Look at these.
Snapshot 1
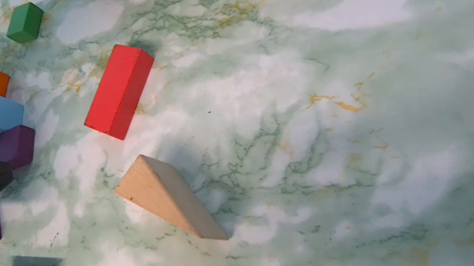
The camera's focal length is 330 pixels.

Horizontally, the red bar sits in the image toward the left.
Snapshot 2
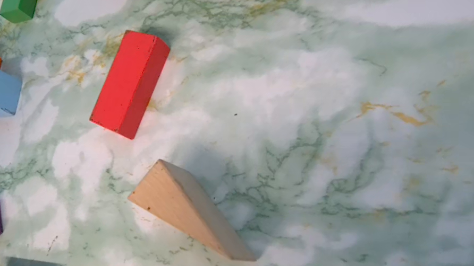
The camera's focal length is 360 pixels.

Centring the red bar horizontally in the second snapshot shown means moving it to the right.
